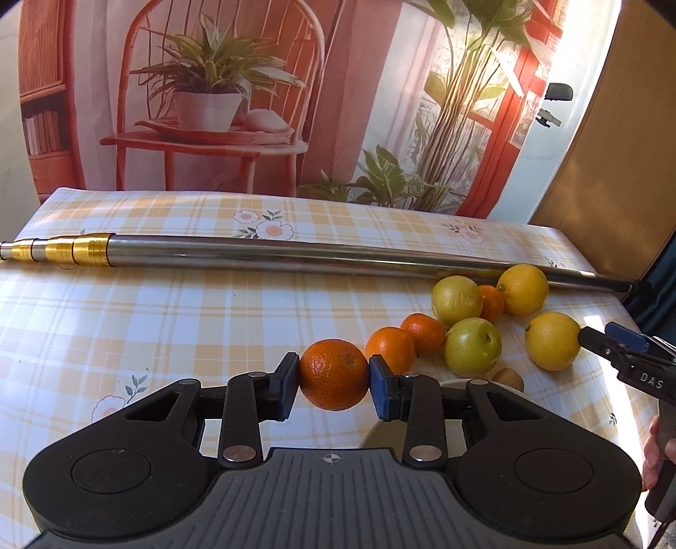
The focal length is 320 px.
Prompt: Compare the surface at [483, 52] with the long steel pole seen at [296, 256]: which one is closer to the camera?
Response: long steel pole seen at [296, 256]

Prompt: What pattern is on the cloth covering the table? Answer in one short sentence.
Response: The cloth has a pale yellow and white plaid pattern with some flowers on it.

Prompt: How far into the scene is the orange mandarin seen at [335, 374], counting from the camera, in millimeters?
Response: 131

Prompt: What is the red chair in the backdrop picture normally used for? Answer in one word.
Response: Sitting

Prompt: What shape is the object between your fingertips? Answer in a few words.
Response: Round, like a ball

Prompt: Would the surface at [81, 158] be farther from the viewpoint than the surface at [339, 24]? Reply YES or NO.
Response: YES

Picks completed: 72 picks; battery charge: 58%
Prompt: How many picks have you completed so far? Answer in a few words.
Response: 72 picks

